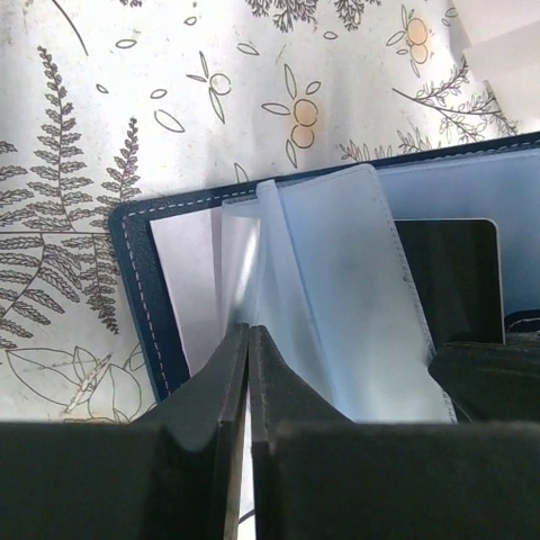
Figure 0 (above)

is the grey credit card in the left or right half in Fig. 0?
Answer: right
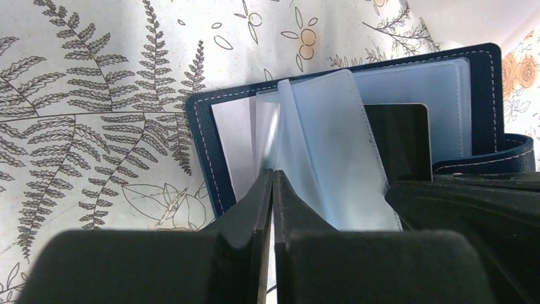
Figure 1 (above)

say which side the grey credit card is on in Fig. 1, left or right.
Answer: right
